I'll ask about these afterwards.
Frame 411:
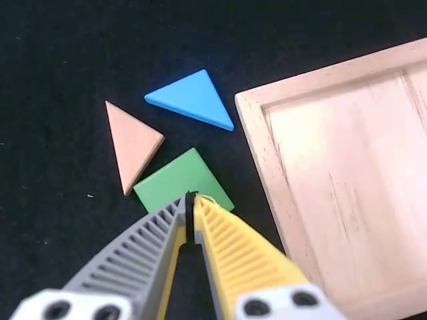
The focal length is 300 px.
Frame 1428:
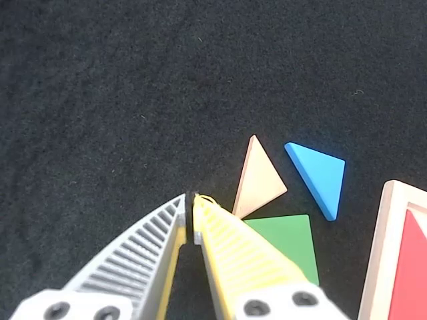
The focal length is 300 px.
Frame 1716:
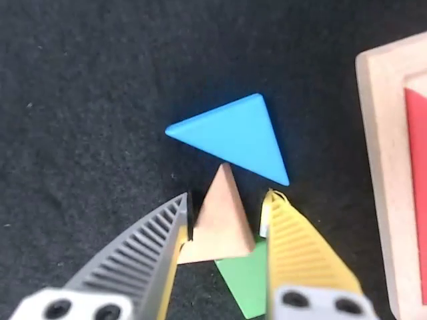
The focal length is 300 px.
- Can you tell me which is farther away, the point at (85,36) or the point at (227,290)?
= point at (227,290)
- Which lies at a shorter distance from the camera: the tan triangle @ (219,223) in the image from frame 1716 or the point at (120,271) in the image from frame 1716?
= point at (120,271) in the image from frame 1716
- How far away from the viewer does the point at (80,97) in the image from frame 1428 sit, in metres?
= 0.161
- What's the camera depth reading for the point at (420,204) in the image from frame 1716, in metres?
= 0.105
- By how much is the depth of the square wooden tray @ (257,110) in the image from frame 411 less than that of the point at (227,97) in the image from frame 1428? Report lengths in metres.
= 0.024
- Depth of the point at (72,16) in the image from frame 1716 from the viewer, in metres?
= 0.088
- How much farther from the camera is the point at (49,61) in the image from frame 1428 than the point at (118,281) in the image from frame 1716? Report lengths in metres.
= 0.080
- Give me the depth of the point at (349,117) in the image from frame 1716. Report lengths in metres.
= 0.100
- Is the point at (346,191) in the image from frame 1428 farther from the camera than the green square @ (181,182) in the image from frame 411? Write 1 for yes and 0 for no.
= 1
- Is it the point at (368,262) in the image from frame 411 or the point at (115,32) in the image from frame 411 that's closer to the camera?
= point at (368,262) in the image from frame 411
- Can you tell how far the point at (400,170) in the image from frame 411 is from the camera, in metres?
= 0.146
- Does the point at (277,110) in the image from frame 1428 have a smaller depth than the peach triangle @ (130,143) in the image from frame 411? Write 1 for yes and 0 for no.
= 0
